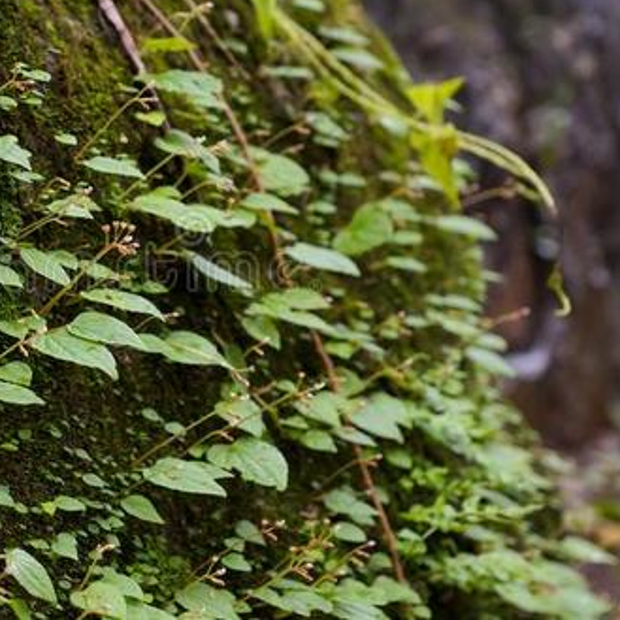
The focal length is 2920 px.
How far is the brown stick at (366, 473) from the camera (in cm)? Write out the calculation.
Edge pixels: (315, 334), (405, 581)
Actual size ≈ 7.9 cm
Size in the image = √((405 - 315)² + (581 - 334)²) = 263 px
Depth = focal length · actual size / size in the image = 2920 · 7.9 / 263 = 87.7 cm
